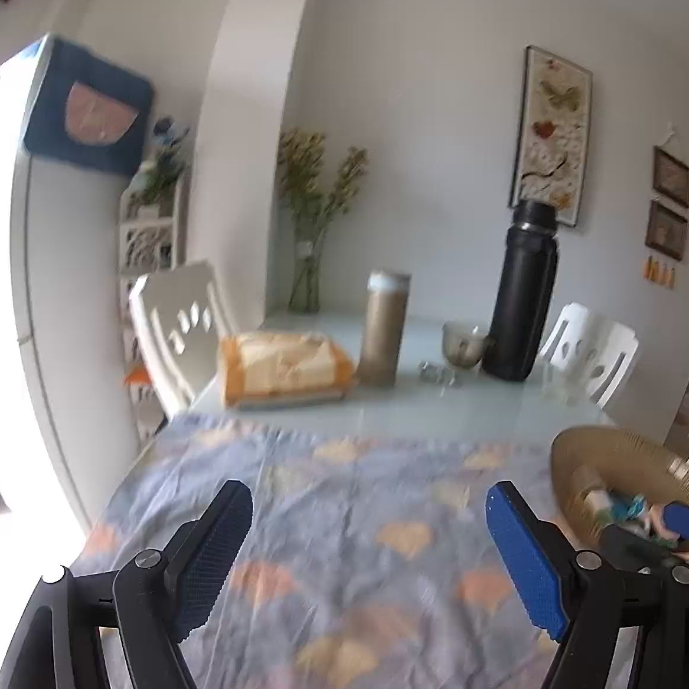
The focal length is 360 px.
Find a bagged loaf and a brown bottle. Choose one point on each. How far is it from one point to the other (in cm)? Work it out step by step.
Bagged loaf: at (281, 366), depth ≈ 50.8 cm
Brown bottle: at (385, 331), depth ≈ 58.9 cm
Difference in the image plane ≈ 16.4 cm
Depth difference = 58.9 - 50.8 = 8.1 cm
Distance = √(difference in the image plane² + depth difference²) = √(16.4² + 8.1²) = 18.3 cm
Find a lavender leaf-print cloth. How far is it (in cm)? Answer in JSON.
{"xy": [370, 585], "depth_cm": 26.9}
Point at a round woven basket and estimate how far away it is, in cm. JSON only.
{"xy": [624, 449], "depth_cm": 40.2}
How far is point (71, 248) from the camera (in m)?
0.69
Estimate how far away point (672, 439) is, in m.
2.17
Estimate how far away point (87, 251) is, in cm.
76.2
